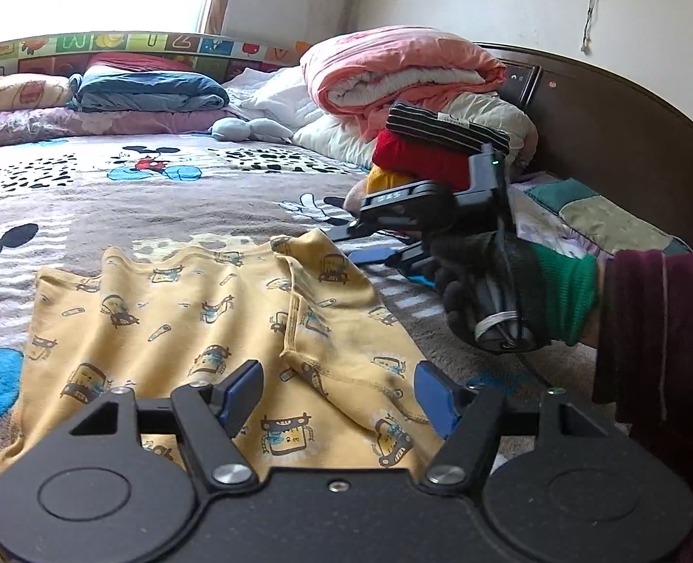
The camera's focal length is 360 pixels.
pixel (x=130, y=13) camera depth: 113 cm
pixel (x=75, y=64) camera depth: 101 cm
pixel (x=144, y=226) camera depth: 39 cm
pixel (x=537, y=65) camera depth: 99 cm
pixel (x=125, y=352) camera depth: 21 cm
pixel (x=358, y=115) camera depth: 96 cm
